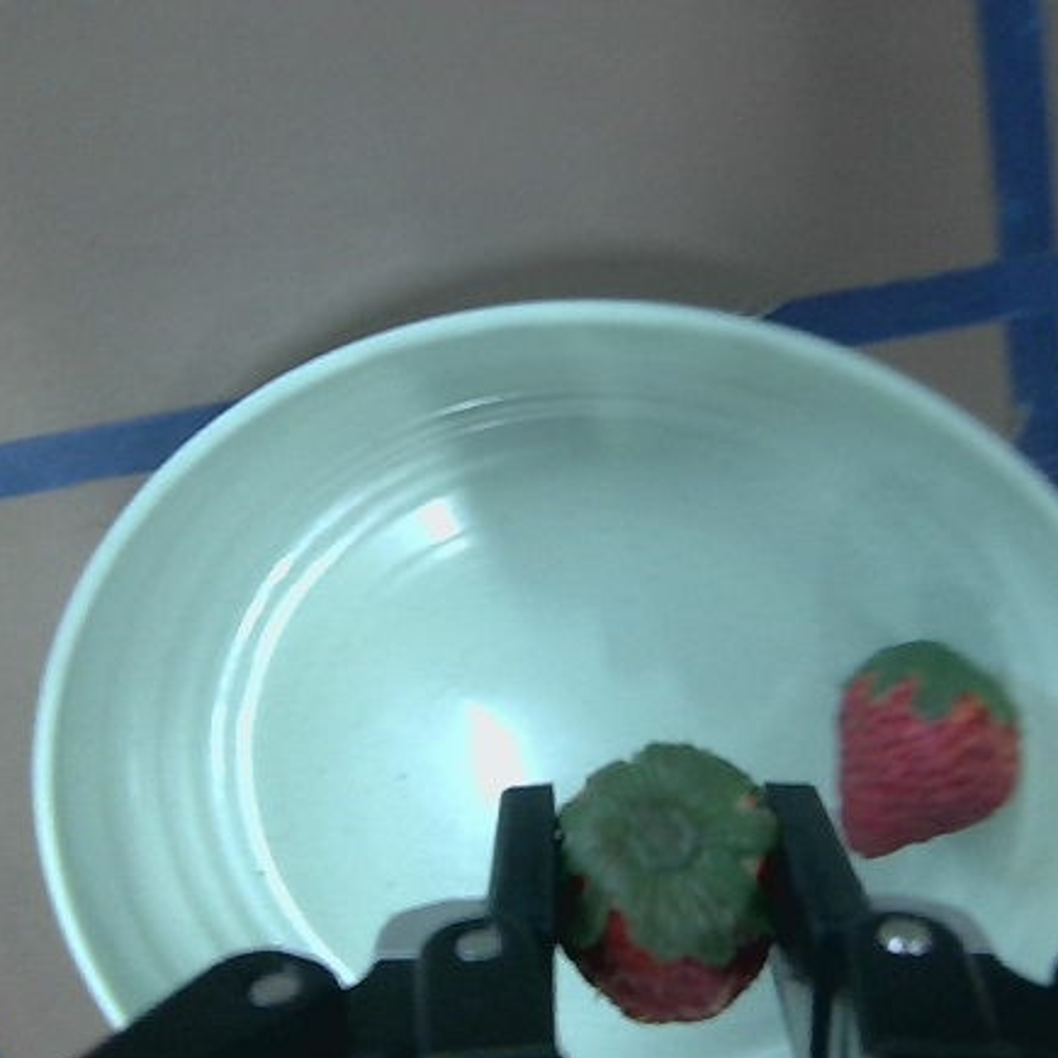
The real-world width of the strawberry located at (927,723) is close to 2.8 centimetres.
